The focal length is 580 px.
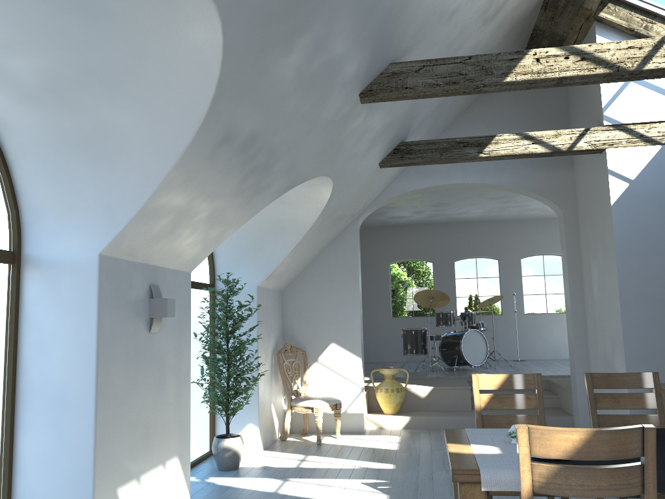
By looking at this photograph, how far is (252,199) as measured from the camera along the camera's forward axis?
14.5 feet

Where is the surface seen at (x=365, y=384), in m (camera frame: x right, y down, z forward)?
(0.47, 1.96, 8.34)

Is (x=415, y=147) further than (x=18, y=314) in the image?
Yes

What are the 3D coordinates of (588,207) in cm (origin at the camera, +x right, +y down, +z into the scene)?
(296, -49, 668)

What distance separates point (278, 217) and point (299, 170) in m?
1.57

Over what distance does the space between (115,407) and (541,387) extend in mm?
2743

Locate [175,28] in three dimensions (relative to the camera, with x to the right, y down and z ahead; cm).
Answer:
(-71, -99, 259)

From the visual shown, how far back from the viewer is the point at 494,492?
8.27 ft

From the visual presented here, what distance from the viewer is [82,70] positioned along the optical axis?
2.86m

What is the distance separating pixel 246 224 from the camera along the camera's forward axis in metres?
6.30

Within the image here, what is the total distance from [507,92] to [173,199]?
5405 mm

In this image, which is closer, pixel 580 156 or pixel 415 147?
pixel 415 147

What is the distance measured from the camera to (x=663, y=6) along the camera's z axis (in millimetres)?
5840

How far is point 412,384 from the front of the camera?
322 inches

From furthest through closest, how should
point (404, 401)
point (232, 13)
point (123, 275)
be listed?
point (404, 401) → point (123, 275) → point (232, 13)

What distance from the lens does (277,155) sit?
412 centimetres

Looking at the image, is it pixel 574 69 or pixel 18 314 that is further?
pixel 574 69

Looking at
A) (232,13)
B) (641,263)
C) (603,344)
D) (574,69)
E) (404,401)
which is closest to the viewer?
(232,13)

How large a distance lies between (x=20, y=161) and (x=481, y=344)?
8292mm

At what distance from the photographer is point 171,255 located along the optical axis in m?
4.08

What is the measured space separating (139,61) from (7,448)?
7.39ft

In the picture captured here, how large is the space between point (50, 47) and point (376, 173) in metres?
4.29

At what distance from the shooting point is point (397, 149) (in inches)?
248
